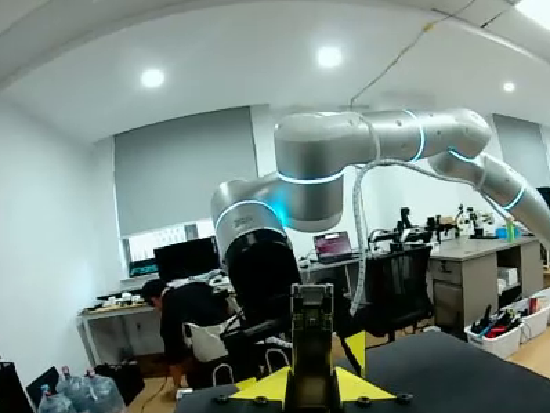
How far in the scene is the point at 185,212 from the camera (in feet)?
10.300

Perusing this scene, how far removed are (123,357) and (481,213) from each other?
435.6 cm

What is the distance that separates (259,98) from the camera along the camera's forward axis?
3099mm

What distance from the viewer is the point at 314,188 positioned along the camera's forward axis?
401 mm

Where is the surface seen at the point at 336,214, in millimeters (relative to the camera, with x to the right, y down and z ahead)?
(92, 12, 433)

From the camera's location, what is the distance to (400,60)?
2.364 m

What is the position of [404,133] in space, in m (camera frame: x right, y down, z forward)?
(0.201, -0.125, 0.426)

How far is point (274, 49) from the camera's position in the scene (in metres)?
2.159

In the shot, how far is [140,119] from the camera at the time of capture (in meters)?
2.918

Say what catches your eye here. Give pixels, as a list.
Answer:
- optical module (313, 317)

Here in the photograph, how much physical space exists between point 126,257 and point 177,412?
10.275 feet

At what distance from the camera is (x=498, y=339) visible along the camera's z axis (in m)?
1.281

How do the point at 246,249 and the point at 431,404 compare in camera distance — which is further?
the point at 431,404

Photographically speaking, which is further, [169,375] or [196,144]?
[196,144]

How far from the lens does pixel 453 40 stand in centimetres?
190.4

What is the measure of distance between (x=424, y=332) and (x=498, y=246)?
166.9 cm

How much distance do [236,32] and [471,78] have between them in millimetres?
2582
